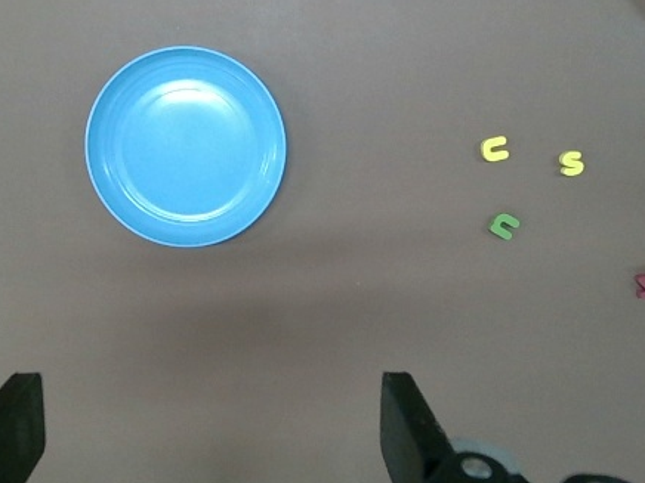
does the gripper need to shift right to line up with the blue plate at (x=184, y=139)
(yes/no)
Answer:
no
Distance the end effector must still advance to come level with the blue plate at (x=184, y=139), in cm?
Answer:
roughly 42.0 centimeters
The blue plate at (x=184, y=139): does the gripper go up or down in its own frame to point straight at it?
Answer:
up
